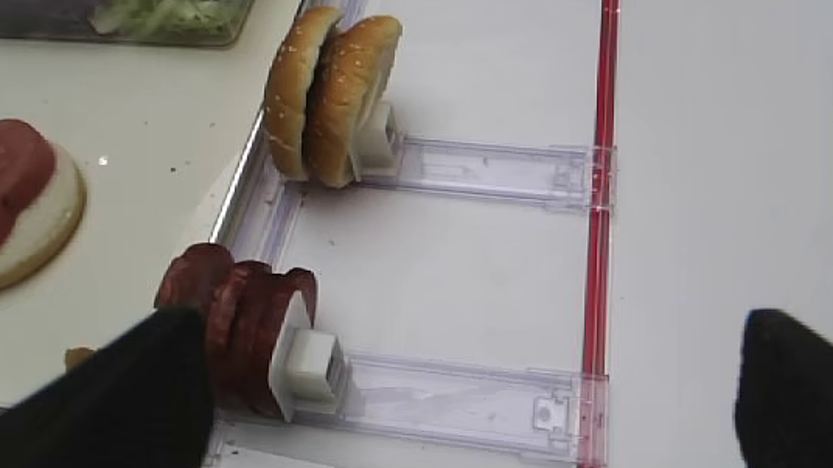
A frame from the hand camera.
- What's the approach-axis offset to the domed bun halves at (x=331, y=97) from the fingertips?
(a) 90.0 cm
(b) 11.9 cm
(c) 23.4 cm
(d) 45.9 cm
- c
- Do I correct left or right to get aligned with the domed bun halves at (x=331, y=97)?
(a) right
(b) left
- b
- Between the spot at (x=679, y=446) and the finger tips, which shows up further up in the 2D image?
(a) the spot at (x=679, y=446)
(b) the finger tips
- b
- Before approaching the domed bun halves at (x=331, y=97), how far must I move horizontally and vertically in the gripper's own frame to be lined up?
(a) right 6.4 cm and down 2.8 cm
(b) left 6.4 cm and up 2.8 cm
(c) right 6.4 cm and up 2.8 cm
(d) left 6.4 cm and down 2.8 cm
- d
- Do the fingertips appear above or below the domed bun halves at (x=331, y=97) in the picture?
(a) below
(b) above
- a
